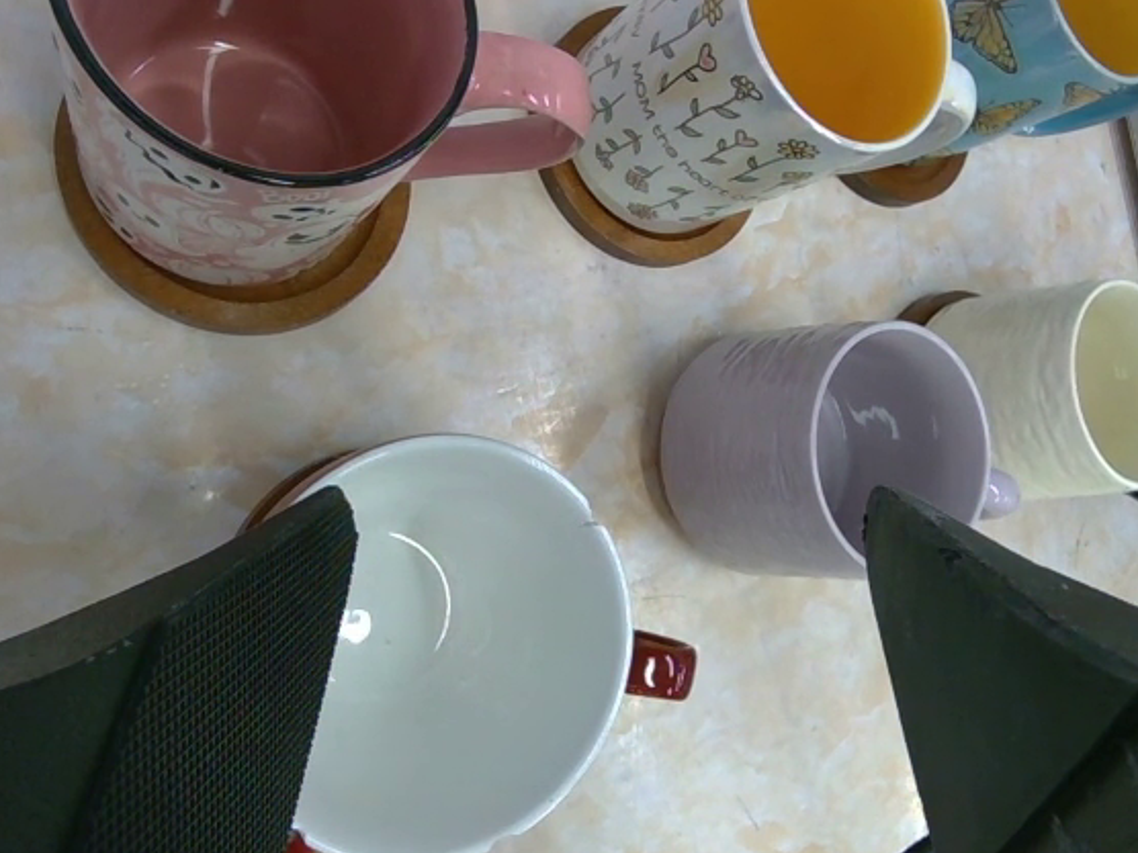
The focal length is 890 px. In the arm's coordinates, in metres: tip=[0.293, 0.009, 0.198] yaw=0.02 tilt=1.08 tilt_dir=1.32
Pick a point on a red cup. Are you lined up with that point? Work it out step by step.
Red cup: at (453, 674)
Where the gripper would land if it went straight down: (395, 516)
Error right in the image ~ 0.020 m
Error up in the image ~ -0.050 m
Image right, in the arm's axes = (cos(yaw), sin(yaw)) = (cos(0.02), sin(0.02)) = (1.000, 0.020)
Image up, in the arm's axes = (-sin(yaw), cos(yaw)) = (-0.020, 1.000)
Move = error right * image right + error up * image up = 0.020 * (1.000, 0.020) + (-0.050) * (-0.020, 1.000) = (0.021, -0.050) m
New position = tip + move = (0.293, 0.009) + (0.021, -0.050) = (0.314, -0.041) m
Length of the move = sqrt(0.021**2 + (-0.050)**2) = 0.054 m
Lined up (within 0.02 m)? 0.054 >= 0.02, so no
